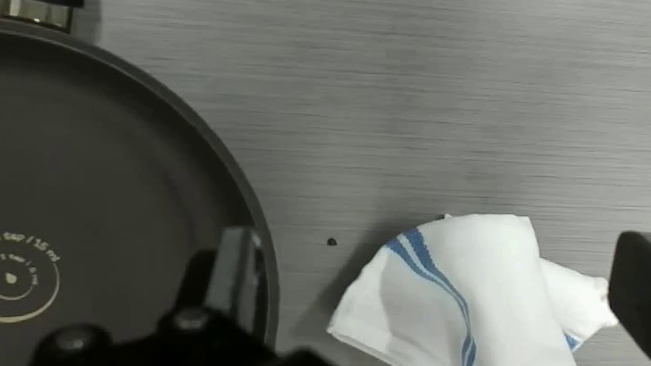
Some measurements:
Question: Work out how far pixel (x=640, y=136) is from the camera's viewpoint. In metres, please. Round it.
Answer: 0.45 m from the camera.

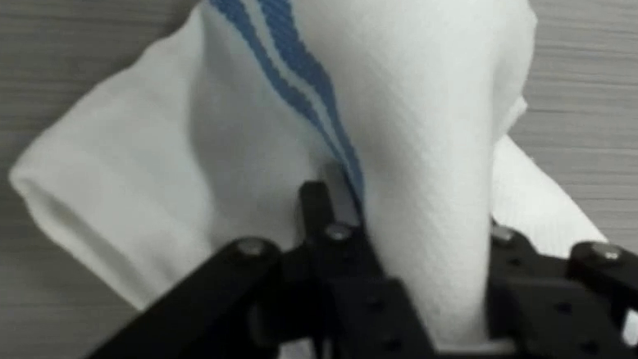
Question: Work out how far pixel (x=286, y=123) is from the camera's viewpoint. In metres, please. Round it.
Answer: 0.15 m from the camera.

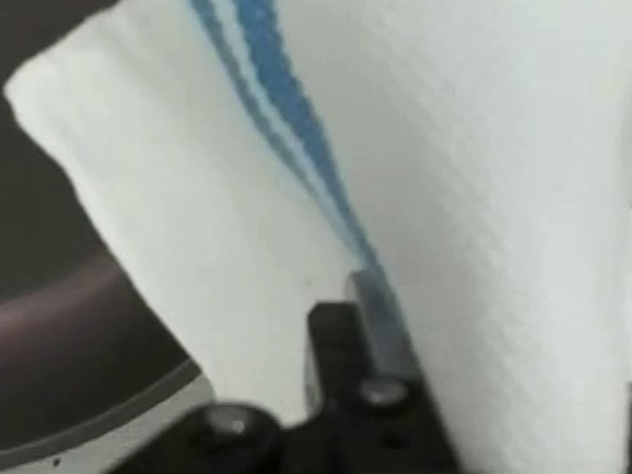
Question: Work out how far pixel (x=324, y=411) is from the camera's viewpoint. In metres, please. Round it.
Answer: 0.13 m from the camera.

